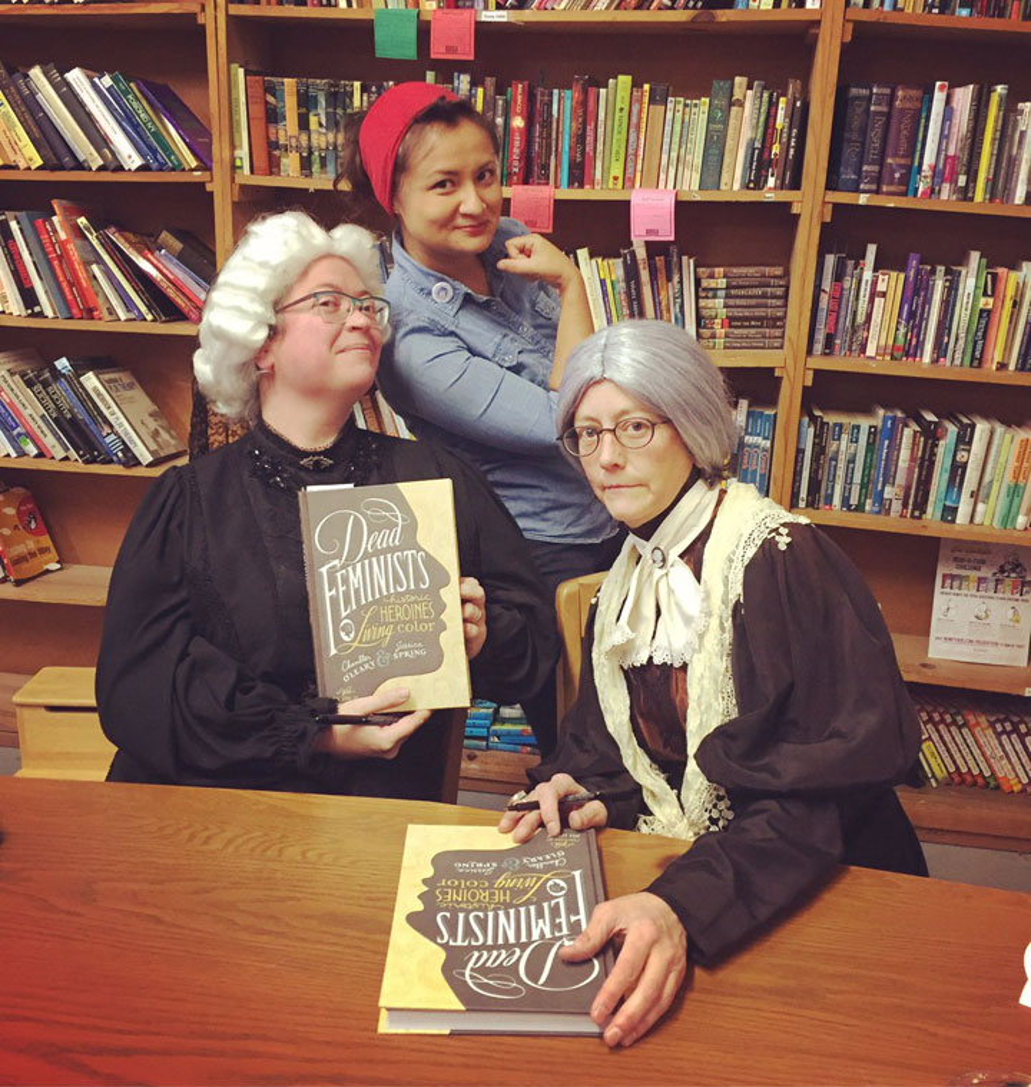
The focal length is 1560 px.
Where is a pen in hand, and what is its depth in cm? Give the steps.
Pixel: (572, 799)
Endpoints: (506, 808), (636, 791)
Apparent span = √((636 - 506)² + (808 - 791)²) = 131 px
True span ≈ 13.2 cm
Depth = focal length × true span / apparent span = 1560 × 13.2 / 131 = 157.2 cm
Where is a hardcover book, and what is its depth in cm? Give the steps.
Pixel: (385, 592)
Endpoints: (365, 489), (408, 709)
Apparent span = √((408 - 365)² + (709 - 489)²) = 224 px
True span ≈ 24.4 cm
Depth = focal length × true span / apparent span = 1560 × 24.4 / 224 = 169.9 cm
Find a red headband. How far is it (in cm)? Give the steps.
Pixel: (393, 131)
Endpoints: (373, 191), (417, 83)
Apparent span = √((417 - 373)² + (191 - 83)²) = 117 px
True span ≈ 15.7 cm
Depth = focal length × true span / apparent span = 1560 × 15.7 / 117 = 209.3 cm
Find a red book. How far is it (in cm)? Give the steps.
Pixel: (72, 252)
Endpoints: (60, 201), (98, 320)
Apparent span = √((98 - 60)² + (320 - 201)²) = 125 px
True span ≈ 23.4 cm
Depth = focal length × true span / apparent span = 1560 × 23.4 / 125 = 292.0 cm
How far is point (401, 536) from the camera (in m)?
1.698
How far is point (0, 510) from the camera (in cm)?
318.3
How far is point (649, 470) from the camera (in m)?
1.664
